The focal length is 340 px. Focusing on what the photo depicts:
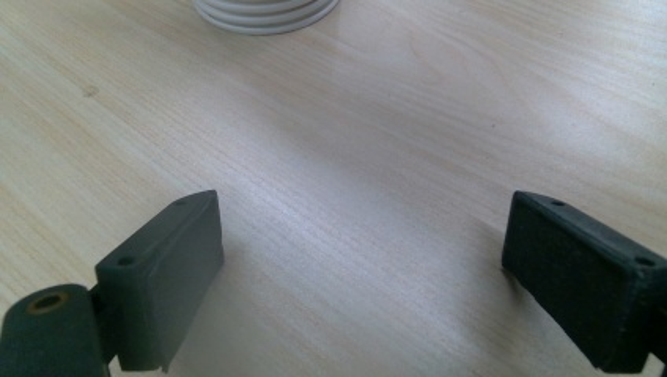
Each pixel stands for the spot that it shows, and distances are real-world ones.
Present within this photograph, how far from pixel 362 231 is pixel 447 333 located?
3.6 centimetres

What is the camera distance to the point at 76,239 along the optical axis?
10.4 centimetres

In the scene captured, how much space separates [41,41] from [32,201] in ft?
0.271

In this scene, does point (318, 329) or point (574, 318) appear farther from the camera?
point (318, 329)

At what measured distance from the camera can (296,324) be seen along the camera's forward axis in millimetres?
92

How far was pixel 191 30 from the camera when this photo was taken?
150mm

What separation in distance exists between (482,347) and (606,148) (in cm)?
8.5

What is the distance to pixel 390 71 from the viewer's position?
13.7cm

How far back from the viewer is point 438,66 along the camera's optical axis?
0.138 m

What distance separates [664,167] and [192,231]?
0.491 ft

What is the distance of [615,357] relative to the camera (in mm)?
60

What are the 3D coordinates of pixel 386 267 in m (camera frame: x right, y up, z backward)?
(0.015, -0.023, -0.099)

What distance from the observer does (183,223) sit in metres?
0.071

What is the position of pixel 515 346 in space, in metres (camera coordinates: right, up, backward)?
(0.048, -0.042, -0.089)

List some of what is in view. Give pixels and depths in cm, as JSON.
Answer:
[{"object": "cups", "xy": [263, 16], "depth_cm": 13.9}]

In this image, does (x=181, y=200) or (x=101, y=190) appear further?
(x=101, y=190)

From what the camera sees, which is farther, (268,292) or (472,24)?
(472,24)

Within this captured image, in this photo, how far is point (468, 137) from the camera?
12.1 centimetres
